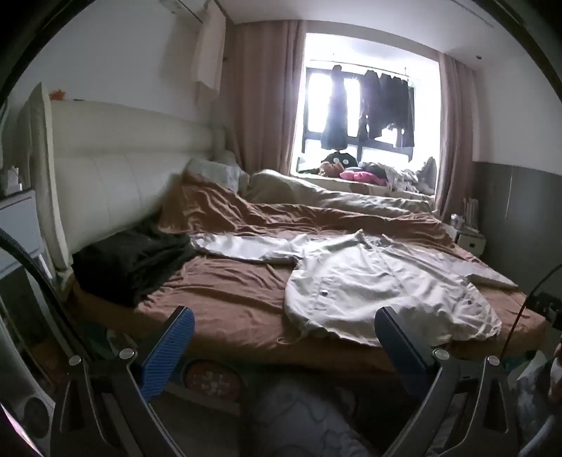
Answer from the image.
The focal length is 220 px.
what is distance between point (233,274) and point (396,200)
Answer in metres. Answer in JSON.
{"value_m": 1.3}
Distance to point (396,200) exceeds distance to point (407,236) by how much? Answer in metres. Answer in JSON.
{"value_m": 0.3}
Camera-to-point (150,207) range? Answer in metres. Answer in JSON.
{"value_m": 1.0}
Kindly provide the distance between point (407,236) and point (288,178). Answer in metres. Answer in JSON.
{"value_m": 0.9}
In the actual world, point (243,187) is how far from point (150,207)? Answer in metres. Answer in JSON.
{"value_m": 0.6}
Tell me if point (233,274) is nearer to the camera than 1.2 m. Answer in JSON.
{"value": true}
Which of point (418,150) and point (243,187) is at the front, depth-wise? Answer in JSON.
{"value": "point (243,187)"}
